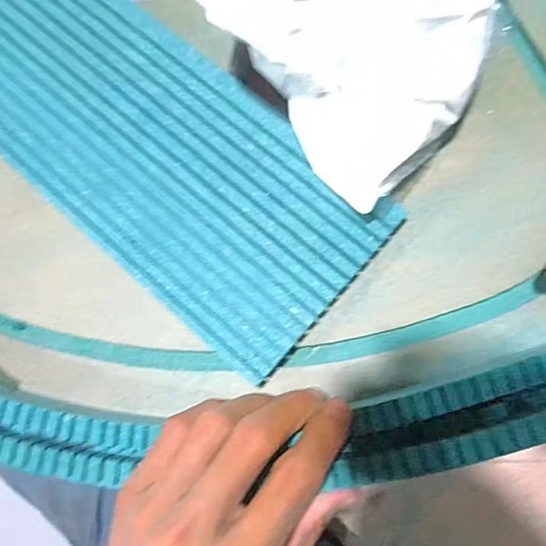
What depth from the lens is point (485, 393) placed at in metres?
0.20

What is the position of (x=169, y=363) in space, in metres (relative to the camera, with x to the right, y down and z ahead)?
(-0.061, 0.054, 0.247)

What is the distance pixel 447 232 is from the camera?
0.818 ft

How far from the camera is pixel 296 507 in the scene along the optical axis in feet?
0.52

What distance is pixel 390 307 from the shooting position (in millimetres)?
243

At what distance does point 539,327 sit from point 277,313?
0.14 metres

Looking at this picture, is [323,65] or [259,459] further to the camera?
[323,65]

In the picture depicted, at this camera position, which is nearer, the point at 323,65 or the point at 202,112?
the point at 323,65

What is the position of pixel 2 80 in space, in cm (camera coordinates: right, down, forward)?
(-16.7, -11.7, 27.1)

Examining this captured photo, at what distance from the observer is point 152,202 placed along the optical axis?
250 mm

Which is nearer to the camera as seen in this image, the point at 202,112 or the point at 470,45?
the point at 470,45

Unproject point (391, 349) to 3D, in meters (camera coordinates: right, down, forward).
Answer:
(0.065, 0.043, 0.238)

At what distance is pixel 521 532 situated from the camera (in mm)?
531

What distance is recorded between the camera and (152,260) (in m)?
0.24

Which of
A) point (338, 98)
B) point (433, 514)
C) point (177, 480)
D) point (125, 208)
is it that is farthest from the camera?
point (433, 514)

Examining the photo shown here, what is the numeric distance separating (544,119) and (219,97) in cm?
18.5

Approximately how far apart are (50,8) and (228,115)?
0.14m

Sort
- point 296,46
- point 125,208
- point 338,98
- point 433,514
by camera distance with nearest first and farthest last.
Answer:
point 296,46
point 338,98
point 125,208
point 433,514

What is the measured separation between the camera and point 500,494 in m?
0.54

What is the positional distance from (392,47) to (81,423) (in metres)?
0.24

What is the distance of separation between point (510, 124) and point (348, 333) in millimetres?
152

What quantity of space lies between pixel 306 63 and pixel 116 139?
120 mm

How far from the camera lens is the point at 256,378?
0.747ft
